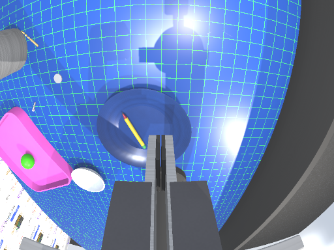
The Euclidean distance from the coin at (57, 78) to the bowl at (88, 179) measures 27.0 centimetres.
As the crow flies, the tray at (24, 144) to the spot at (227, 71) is 50.6 centimetres.
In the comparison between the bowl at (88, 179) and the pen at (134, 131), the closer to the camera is the pen.
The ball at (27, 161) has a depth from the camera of 32.7 centimetres.
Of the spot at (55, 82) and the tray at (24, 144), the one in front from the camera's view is the spot at (55, 82).
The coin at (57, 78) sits 25.0 centimetres from the camera.
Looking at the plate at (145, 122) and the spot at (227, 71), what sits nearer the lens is the spot at (227, 71).
